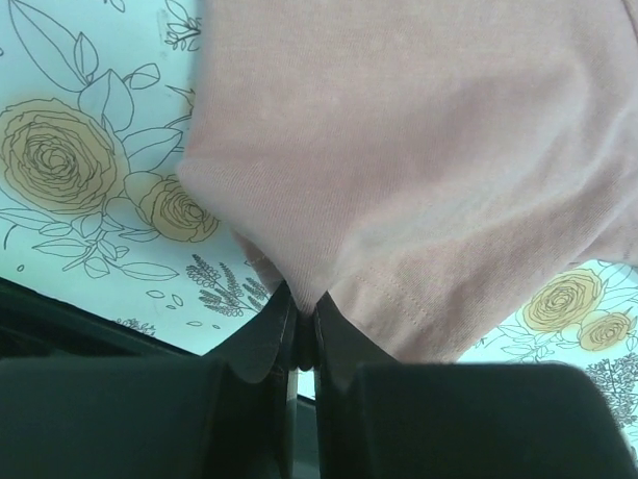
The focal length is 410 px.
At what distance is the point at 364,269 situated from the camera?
0.164m

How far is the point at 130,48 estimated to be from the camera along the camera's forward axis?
0.113 metres

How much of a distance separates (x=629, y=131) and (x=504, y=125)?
0.169 ft

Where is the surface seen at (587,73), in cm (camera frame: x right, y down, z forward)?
(8.9, -5.5, 13.8)

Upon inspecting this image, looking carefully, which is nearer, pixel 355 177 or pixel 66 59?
pixel 66 59

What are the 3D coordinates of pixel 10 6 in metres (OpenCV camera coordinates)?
(-0.081, -0.061, 0.103)

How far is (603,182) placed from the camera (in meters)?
0.162

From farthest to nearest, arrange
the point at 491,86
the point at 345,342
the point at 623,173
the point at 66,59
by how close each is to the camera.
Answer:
the point at 623,173 > the point at 491,86 > the point at 66,59 > the point at 345,342

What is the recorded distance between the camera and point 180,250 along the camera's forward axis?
15.0cm

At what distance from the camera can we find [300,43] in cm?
11.9

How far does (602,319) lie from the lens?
20.5 centimetres

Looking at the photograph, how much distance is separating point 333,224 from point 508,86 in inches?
2.89

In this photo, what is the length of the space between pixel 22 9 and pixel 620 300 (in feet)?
0.850

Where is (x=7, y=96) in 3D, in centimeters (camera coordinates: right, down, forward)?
(-9.0, -4.2, 11.4)

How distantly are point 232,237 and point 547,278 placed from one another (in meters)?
0.136

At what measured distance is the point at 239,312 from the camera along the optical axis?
0.170m

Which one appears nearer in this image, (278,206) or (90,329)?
(278,206)

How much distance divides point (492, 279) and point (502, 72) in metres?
0.085

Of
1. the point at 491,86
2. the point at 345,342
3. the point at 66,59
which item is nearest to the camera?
the point at 345,342

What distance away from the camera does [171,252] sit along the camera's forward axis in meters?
0.150

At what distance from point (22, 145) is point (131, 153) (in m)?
0.032

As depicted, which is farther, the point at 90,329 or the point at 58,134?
the point at 90,329

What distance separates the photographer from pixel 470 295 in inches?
7.08
